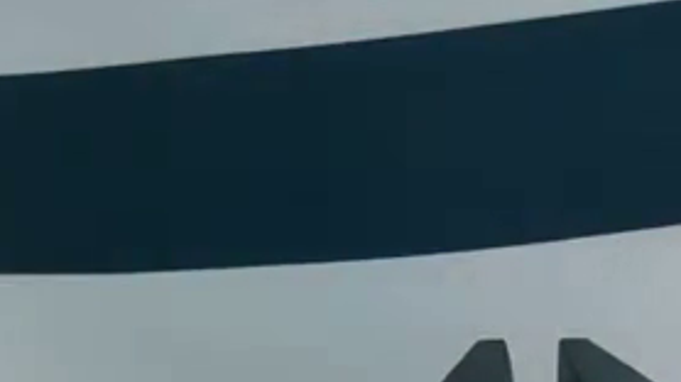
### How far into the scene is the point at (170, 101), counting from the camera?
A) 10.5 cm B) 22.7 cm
B

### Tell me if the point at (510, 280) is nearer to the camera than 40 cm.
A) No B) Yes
B

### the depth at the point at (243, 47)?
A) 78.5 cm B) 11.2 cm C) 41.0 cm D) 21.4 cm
D

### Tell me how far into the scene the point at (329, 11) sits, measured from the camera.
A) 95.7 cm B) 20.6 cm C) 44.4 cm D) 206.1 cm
B

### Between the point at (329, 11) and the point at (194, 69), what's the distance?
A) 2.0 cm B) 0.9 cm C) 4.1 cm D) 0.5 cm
C

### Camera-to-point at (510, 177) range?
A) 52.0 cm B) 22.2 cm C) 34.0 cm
B

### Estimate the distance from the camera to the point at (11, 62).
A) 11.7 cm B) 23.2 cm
B

